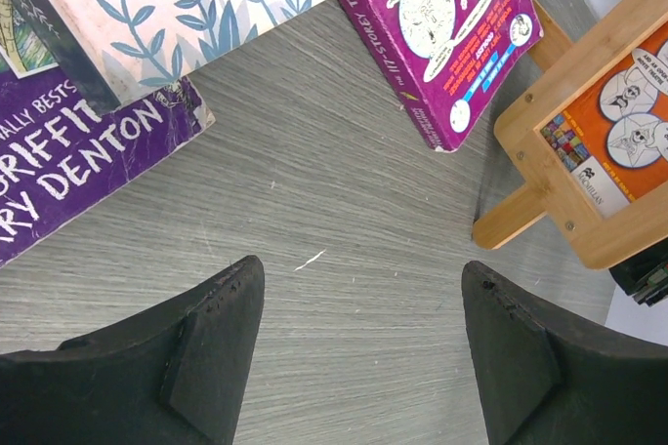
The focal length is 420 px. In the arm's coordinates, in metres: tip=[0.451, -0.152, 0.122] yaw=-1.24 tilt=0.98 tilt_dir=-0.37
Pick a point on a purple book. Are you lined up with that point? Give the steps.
Purple book: pixel (47, 156)
Where the gripper would land if lowered straight down: (226, 221)
Offset right in the picture: about -0.077 m
Offset up in the picture: about 0.038 m
Picture right, in the arm's axes = (cos(yaw), sin(yaw)) = (cos(-1.24), sin(-1.24)) = (0.325, -0.946)
Picture up, in the arm's axes = (-sin(yaw), cos(yaw)) = (0.946, 0.325)
Move = offset right * picture right + offset up * picture up = -0.077 * (0.325, -0.946) + 0.038 * (0.946, 0.325) = (0.011, 0.085) m
New position = tip + move = (0.451, -0.152) + (0.011, 0.085) = (0.462, -0.067) m
Distance to move = sqrt(0.011^2 + 0.085^2) = 0.086 m
Lined up (within 0.02 m)? 0.086 >= 0.02, so no
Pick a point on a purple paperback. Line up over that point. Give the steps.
Purple paperback: pixel (449, 27)
Where the gripper would land if lowered straight down: (226, 221)
Offset right in the picture: about 0.141 m
Offset up in the picture: about 0.113 m
Picture right, in the arm's axes = (cos(yaw), sin(yaw)) = (cos(-1.24), sin(-1.24)) = (0.325, -0.946)
Picture up, in the arm's axes = (-sin(yaw), cos(yaw)) = (0.946, 0.325)
Move = offset right * picture right + offset up * picture up = 0.141 * (0.325, -0.946) + 0.113 * (0.946, 0.325) = (0.153, -0.097) m
New position = tip + move = (0.451, -0.152) + (0.153, -0.097) = (0.604, -0.249) m
Distance to move = sqrt(0.153^2 + (-0.097)^2) = 0.181 m
Already lined up (within 0.02 m)? 0.181 >= 0.02, so no
